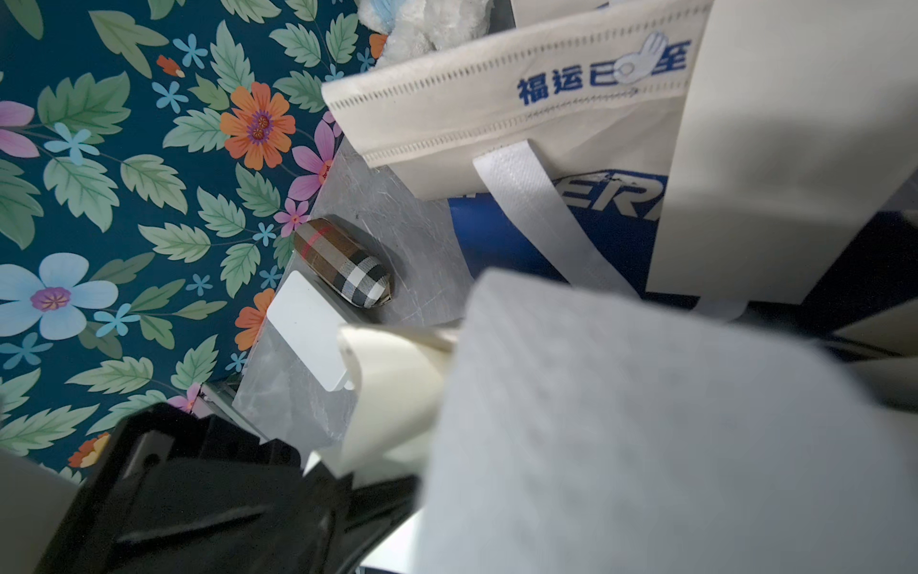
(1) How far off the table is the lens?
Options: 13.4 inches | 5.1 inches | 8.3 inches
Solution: 13.4 inches
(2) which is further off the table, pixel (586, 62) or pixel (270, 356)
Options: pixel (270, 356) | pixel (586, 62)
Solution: pixel (586, 62)
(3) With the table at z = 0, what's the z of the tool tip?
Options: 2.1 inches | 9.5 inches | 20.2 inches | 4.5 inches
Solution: 9.5 inches
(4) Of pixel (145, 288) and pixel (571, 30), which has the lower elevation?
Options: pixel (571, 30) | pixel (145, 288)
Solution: pixel (145, 288)
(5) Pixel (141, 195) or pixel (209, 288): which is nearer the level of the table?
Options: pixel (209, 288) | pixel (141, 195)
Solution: pixel (209, 288)
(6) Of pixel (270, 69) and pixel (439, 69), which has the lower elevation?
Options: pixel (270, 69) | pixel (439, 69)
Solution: pixel (270, 69)
